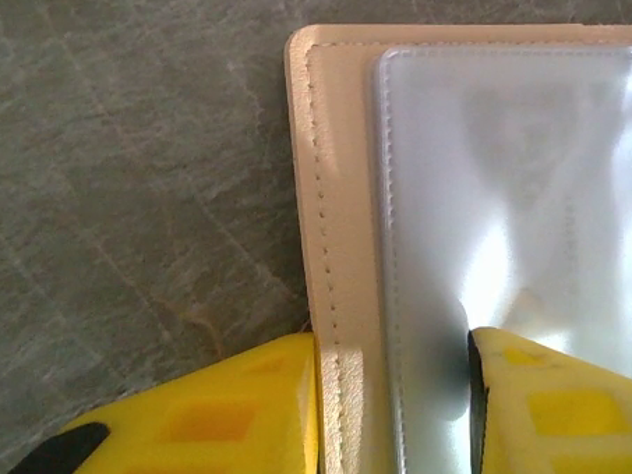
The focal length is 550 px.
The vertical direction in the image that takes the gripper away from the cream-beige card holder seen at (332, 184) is down.
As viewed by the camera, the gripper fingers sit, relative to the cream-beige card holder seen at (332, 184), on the right.
